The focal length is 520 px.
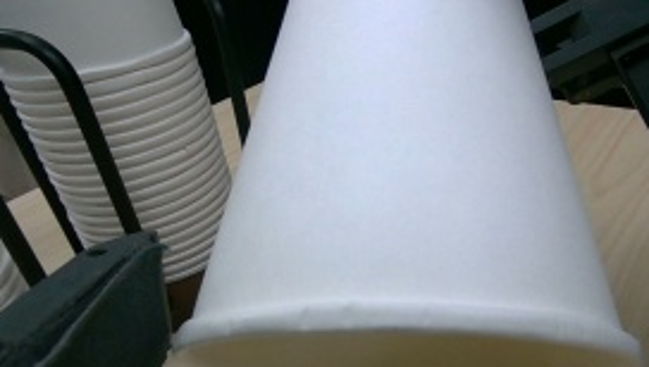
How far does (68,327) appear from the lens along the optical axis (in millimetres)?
76

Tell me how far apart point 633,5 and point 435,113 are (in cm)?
10.6

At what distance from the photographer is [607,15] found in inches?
5.53

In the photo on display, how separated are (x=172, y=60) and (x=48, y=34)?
4.2 cm

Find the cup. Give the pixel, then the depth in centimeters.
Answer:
(404, 163), 6.3 centimeters

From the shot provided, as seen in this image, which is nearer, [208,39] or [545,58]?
[545,58]

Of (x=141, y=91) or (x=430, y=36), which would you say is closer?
(x=430, y=36)

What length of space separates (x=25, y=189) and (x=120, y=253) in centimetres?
174.1

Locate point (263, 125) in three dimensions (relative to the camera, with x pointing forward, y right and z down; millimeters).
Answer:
(82, -9, -9)

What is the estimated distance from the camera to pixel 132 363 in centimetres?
9.0

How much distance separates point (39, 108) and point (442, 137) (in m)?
0.184

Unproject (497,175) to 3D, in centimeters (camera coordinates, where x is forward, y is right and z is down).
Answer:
(6.3, 2.2, -0.1)

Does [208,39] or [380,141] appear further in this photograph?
[208,39]

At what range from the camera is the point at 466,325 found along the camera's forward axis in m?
0.051

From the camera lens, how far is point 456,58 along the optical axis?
7.4cm

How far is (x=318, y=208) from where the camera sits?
0.208ft

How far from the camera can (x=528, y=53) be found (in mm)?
83

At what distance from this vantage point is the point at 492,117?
0.225 ft
